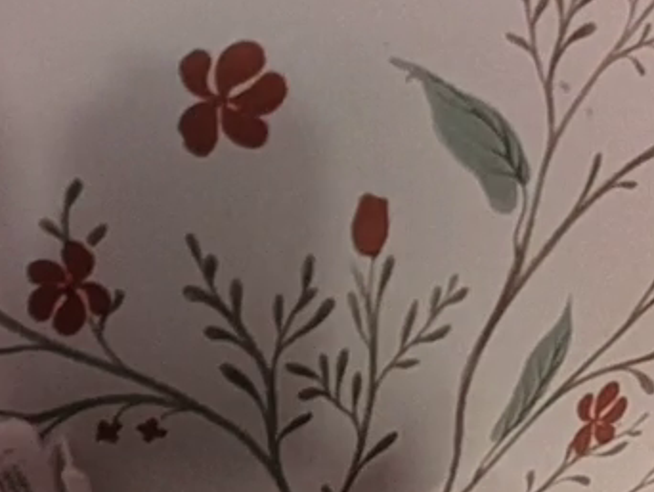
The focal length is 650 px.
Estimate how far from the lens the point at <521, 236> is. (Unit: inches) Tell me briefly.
The depth of the point at <521, 236> is 4.3 inches.
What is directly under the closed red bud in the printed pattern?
A thin stem
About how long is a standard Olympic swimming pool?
An Olympic swimming pool is 50 metres long.
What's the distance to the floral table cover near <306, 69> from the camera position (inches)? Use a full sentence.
The floral table cover near <306, 69> lies at roughly 3.7 inches from the camera.
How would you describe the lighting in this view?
Dim, with soft shadows
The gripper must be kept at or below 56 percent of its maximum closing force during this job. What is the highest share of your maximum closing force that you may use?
56 percent
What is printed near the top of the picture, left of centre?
It is a red flower with five petals.
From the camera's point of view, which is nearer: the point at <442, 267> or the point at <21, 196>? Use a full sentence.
Of the point at <442, 267> and the point at <21, 196>, the one in front from the camera's view is the point at <21, 196>.
